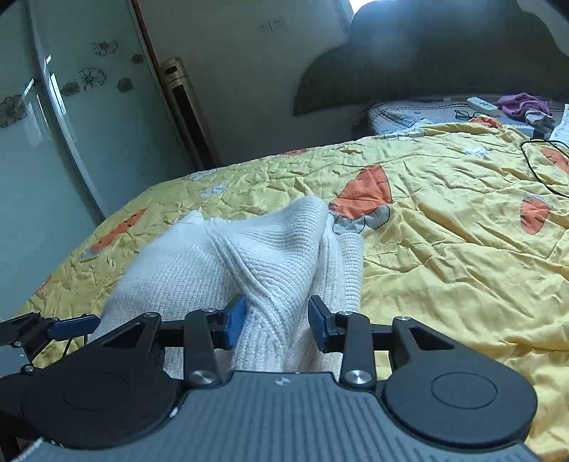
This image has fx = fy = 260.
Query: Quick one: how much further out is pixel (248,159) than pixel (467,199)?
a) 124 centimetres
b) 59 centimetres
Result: a
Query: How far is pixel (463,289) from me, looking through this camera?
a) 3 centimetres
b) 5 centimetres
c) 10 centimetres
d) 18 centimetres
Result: d
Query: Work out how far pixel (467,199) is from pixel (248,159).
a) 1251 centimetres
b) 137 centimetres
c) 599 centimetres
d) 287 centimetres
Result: b
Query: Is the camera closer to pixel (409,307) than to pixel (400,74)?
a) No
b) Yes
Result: b
